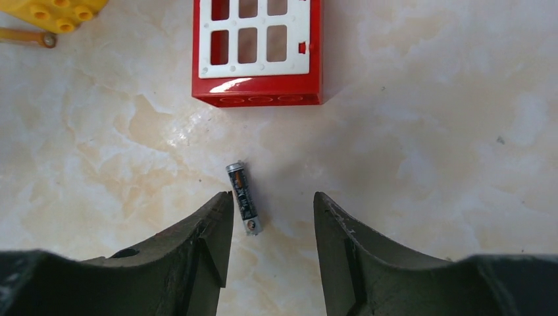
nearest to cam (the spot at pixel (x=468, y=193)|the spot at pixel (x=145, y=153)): The spot at pixel (x=468, y=193).
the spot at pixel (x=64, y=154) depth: 19.7 centimetres.
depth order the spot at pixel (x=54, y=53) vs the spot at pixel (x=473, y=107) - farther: The spot at pixel (x=54, y=53).
